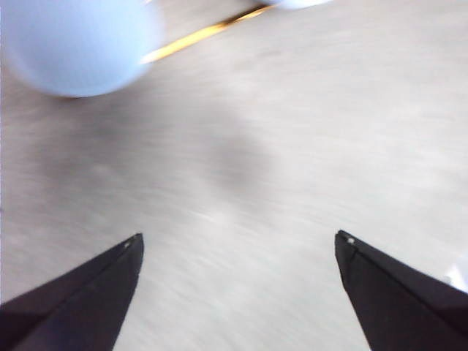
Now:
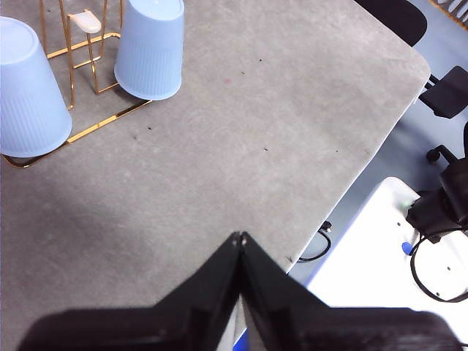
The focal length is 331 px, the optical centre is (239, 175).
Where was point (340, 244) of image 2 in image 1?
out of view
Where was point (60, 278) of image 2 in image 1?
hidden
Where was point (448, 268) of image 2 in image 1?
out of view
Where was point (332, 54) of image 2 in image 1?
out of view
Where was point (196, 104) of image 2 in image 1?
[353, 19]
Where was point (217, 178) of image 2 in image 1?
[366, 159]
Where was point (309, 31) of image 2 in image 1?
out of view
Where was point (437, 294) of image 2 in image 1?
out of view
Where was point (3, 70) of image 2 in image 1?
out of view
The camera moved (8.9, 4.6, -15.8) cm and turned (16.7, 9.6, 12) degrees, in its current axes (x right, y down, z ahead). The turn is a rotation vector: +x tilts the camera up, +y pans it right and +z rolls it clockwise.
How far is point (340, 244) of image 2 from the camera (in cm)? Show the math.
In image 1: out of view, so can't triangulate
Depth by eye ~ 45.0 cm
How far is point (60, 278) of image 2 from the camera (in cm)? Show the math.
In image 1: hidden, so can't triangulate
Depth by eye ~ 32.8 cm
